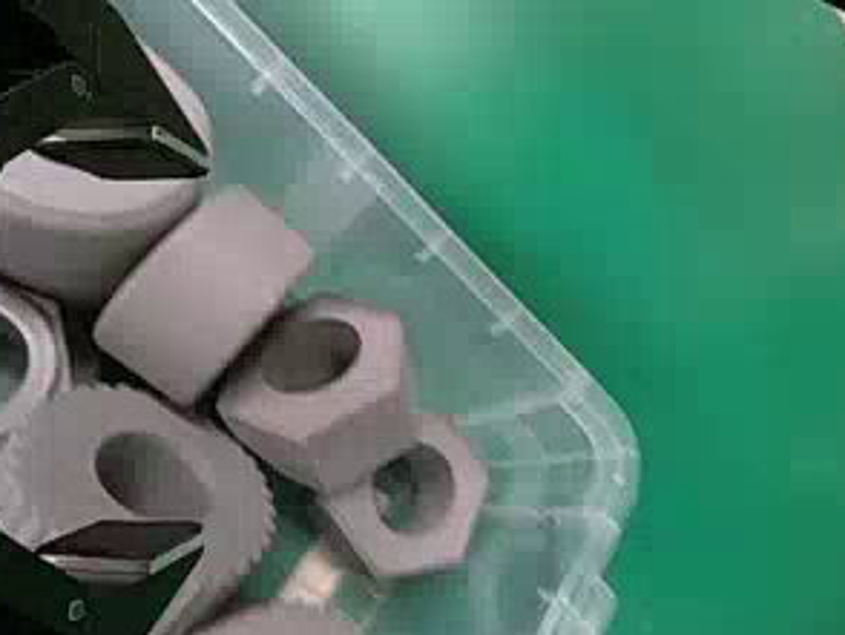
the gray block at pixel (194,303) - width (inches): 2
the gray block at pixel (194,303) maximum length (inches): 4
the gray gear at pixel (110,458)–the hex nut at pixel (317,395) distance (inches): 3
